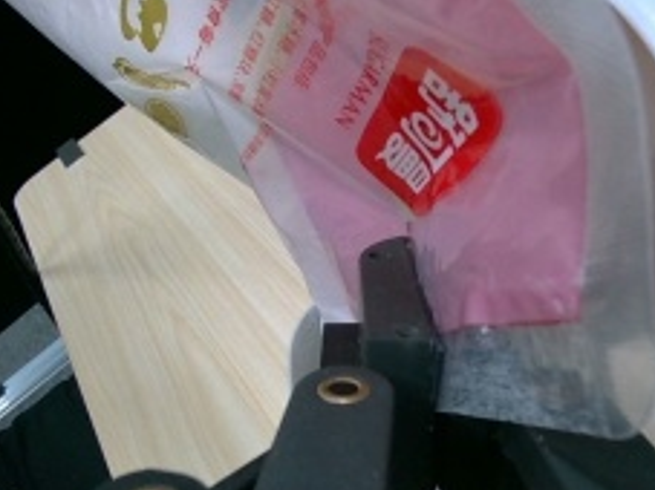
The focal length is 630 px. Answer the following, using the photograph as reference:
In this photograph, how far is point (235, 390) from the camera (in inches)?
12.38

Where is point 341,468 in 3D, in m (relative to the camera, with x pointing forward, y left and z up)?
(0.059, -0.001, -0.021)

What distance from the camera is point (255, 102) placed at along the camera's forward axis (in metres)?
0.141

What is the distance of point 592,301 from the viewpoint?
0.211 ft

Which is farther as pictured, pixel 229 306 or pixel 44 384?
pixel 44 384

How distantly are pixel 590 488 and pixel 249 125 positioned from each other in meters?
0.110

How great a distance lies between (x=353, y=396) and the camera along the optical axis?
7.1 cm

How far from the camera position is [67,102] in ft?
3.784

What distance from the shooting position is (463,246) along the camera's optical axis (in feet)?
0.274

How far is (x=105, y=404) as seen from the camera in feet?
1.155

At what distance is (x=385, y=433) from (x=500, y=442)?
0.052 ft

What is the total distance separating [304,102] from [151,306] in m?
0.285

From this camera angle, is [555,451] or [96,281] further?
[96,281]

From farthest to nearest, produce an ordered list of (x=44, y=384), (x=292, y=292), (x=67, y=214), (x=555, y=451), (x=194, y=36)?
(x=44, y=384)
(x=67, y=214)
(x=292, y=292)
(x=194, y=36)
(x=555, y=451)

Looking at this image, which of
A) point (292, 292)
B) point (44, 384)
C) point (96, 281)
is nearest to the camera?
point (292, 292)

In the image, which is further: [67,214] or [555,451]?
[67,214]

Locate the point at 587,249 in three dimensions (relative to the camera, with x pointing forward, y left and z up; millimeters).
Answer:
(64, -27, 0)

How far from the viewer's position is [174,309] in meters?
0.378

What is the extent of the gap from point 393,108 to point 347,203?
0.097 feet

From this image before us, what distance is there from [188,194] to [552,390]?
40.9 centimetres

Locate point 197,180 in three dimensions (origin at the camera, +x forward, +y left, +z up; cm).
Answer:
(46.1, 9.4, 4.7)

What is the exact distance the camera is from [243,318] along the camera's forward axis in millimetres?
345
